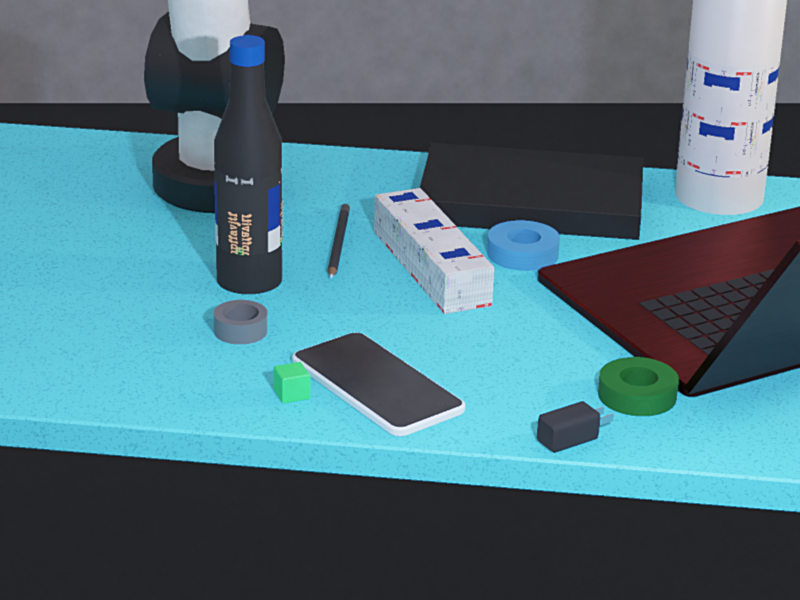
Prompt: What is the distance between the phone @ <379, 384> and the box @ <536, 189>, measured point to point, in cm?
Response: 38 cm.

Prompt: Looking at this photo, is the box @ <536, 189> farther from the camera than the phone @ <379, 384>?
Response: Yes.

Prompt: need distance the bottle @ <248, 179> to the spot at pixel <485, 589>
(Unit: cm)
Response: 140 cm.

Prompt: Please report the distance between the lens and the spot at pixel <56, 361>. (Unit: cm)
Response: 179 cm.

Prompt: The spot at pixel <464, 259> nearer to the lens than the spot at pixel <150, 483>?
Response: Yes.

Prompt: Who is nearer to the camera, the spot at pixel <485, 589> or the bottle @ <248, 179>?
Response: The bottle @ <248, 179>.

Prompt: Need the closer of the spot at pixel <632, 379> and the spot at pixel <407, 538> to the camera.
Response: The spot at pixel <632, 379>.

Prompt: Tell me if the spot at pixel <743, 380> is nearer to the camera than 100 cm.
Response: No.

